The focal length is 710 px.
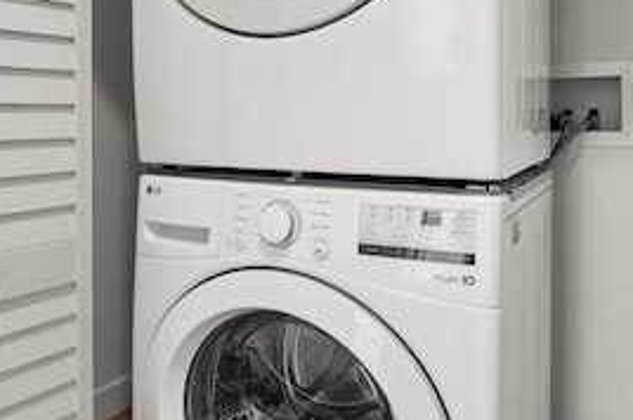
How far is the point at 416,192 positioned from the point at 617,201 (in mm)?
936

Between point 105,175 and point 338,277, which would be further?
point 105,175

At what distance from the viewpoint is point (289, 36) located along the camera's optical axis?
114 cm

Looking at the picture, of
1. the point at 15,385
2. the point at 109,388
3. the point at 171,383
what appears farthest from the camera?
the point at 109,388

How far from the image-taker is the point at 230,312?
3.92 ft

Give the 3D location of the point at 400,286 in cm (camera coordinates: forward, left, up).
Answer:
(110, -11, -10)

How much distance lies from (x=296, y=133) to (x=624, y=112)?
1.00 meters

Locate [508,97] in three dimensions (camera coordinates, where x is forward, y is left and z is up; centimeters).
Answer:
(111, -27, 17)

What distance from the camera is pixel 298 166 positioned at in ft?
3.85

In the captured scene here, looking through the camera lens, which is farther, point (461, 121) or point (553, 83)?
point (553, 83)

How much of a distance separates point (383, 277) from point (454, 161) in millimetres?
196

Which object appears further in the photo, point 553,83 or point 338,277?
point 553,83

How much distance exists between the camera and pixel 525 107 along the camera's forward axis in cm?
126

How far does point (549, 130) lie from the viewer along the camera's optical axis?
1693 mm

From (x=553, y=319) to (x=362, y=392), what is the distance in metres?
0.83

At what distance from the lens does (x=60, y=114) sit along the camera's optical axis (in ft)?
3.60

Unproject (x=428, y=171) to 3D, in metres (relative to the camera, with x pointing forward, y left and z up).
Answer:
(1.10, -0.16, 0.06)

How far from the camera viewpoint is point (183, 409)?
128cm

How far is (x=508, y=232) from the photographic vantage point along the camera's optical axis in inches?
43.8

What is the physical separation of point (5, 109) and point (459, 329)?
718 millimetres

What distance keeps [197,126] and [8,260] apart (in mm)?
401

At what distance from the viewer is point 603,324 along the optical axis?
75.3 inches

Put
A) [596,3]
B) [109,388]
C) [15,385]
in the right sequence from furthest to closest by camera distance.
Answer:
[109,388], [596,3], [15,385]
